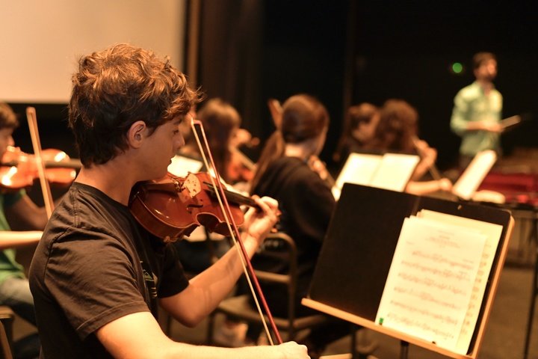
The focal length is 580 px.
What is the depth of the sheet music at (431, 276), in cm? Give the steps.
Endpoints: (448, 224), (417, 338)
Actual size ≈ 30.7 cm
Apparent size = √((448 − 417)² + (338 − 224)²) = 118 px
Distance from the camera = focal length × actual size / apparent size = 580 × 30.7 / 118 = 150.9 cm
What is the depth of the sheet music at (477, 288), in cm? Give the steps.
Endpoints: (484, 221), (456, 352)
Actual size ≈ 33.0 cm
Apparent size = √((484 − 456)² + (352 − 221)²) = 134 px
Distance from the camera = focal length × actual size / apparent size = 580 × 33.0 / 134 = 142.8 cm
